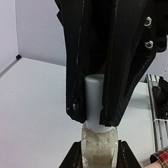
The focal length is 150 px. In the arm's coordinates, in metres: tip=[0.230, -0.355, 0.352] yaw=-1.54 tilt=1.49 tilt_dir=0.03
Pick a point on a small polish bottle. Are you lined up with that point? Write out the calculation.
Small polish bottle: at (99, 150)
Where the gripper would land if lowered vertically: (101, 146)
Offset right in the picture: about -0.003 m
Offset up in the picture: about -0.012 m
Picture right, in the arm's axes = (cos(yaw), sin(yaw)) = (cos(-1.54), sin(-1.54)) = (0.031, -1.000)
Picture up, in the arm's axes = (-sin(yaw), cos(yaw)) = (1.000, 0.031)
Move = offset right * picture right + offset up * picture up = -0.003 * (0.031, -1.000) + (-0.012) * (1.000, 0.031) = (-0.012, 0.003) m
Goal = tip + move = (0.230, -0.355) + (-0.012, 0.003) = (0.218, -0.352) m
Length of the move = sqrt((-0.012)^2 + 0.003^2) = 0.012 m
Lined up (within 0.02 m)? 0.012 < 0.02, so yes
